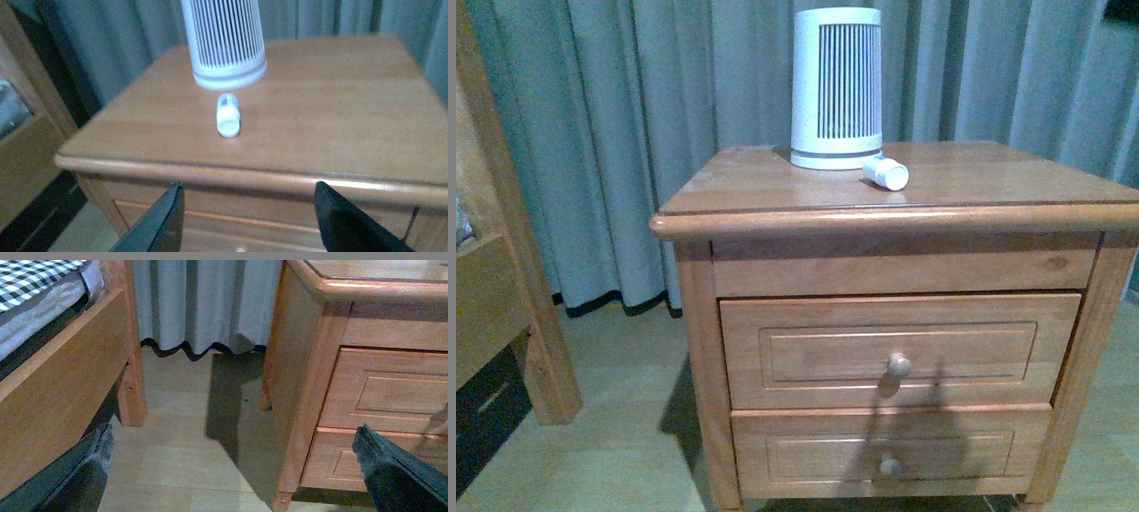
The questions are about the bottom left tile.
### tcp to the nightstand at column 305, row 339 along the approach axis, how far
13.3 in

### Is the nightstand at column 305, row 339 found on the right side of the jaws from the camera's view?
Yes

